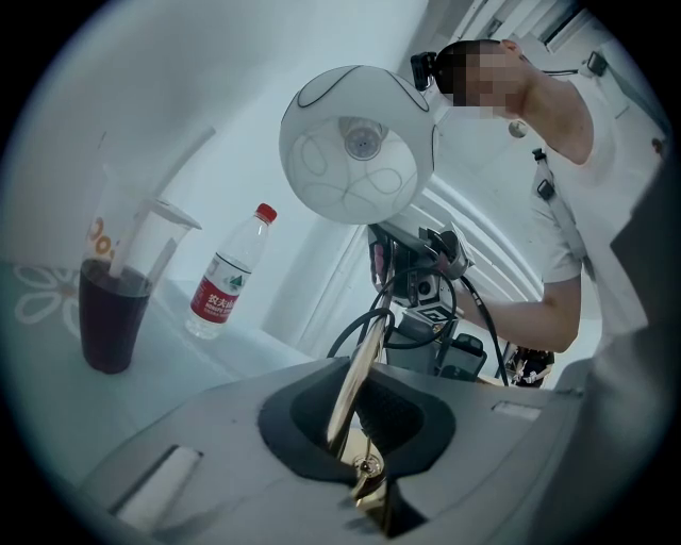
So how far away from us is point (x=338, y=308) in this picture in inches? A rough figure will do. ~47 inches
What distance separates point (x=407, y=365) from the camera in inches? A rough figure will do. ~37 inches
Looking at this photo, what's the depth of point (x=483, y=282) in inches? A rough figure will do. ~67 inches
